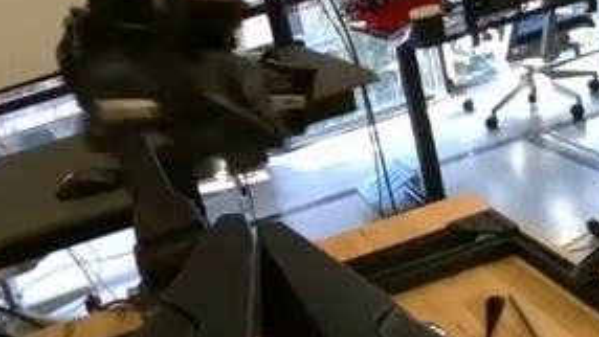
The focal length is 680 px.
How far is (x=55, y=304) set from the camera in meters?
2.68

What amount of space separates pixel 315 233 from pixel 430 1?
105.6cm

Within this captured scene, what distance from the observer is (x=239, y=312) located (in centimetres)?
7.2

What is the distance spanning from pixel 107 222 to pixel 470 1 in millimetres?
1682

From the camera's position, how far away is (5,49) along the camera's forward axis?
297.9cm

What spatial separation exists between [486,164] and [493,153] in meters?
0.11

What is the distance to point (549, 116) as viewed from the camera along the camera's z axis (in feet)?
11.88

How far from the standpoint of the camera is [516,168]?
3139 millimetres

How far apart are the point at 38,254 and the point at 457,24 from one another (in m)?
1.83

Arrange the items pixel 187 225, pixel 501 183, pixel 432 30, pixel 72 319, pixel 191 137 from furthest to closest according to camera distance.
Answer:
pixel 501 183 → pixel 432 30 → pixel 72 319 → pixel 187 225 → pixel 191 137

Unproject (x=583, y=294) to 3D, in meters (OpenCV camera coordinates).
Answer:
(0.270, 0.120, 0.707)

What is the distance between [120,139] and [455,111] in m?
3.52

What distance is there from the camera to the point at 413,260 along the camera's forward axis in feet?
2.71

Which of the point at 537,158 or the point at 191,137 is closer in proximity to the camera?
the point at 191,137

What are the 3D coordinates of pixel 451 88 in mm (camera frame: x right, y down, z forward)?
(799, -434, 3783)

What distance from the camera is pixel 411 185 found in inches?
123.72

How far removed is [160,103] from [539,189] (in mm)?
2669

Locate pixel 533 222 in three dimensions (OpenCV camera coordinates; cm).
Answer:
(84.3, 19.6, 265.2)

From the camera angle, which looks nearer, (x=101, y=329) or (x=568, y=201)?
(x=101, y=329)

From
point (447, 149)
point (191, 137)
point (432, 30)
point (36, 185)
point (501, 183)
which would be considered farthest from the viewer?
point (447, 149)

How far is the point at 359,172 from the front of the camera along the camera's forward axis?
3.42m

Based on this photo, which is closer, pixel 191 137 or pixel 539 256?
pixel 191 137

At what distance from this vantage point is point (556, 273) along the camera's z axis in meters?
0.74
